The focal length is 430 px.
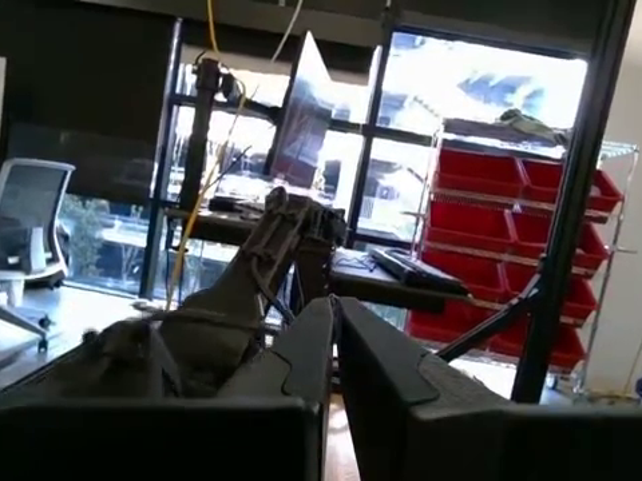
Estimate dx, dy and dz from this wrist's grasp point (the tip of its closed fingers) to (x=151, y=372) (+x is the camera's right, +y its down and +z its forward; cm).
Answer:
(-8.9, 4.6, 10.1)

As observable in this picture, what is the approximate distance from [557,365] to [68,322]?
3150mm

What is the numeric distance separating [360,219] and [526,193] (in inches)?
43.92

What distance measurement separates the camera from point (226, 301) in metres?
0.336

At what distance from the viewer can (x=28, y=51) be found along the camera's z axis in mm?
3108

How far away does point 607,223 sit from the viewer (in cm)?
273.4

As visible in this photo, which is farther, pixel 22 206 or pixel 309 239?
pixel 22 206

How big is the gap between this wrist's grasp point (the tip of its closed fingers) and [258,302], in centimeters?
24.1

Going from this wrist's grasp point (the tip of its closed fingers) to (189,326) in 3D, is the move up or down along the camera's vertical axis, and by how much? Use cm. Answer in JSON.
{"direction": "down", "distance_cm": 4.1}

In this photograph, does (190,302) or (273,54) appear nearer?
(190,302)

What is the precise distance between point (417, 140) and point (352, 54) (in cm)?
77.3

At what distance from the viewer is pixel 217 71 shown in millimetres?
1257

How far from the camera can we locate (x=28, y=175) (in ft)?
7.132

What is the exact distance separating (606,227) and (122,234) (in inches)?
132.37

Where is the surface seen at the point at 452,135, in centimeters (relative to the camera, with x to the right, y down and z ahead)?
(89.7, -72.0, 303.0)

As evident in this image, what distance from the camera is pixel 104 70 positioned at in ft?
10.264

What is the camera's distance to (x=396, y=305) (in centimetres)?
105.0

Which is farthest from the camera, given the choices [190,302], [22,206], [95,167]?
[95,167]

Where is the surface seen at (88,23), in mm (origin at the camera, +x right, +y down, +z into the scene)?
(-1721, -1610, 3093)

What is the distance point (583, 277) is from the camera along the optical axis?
2.777m

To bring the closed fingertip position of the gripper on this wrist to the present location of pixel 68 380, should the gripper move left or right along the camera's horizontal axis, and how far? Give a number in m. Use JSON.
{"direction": "left", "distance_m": 0.125}

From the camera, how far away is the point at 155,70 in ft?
10.301

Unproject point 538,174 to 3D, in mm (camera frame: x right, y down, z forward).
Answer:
(1449, -443, 2980)

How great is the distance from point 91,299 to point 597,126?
3.412 meters

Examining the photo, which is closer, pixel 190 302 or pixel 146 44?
pixel 190 302

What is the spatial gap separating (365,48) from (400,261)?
7.743ft

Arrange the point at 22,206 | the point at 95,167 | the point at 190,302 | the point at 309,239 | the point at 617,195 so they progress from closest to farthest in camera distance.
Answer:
the point at 190,302 → the point at 309,239 → the point at 22,206 → the point at 617,195 → the point at 95,167
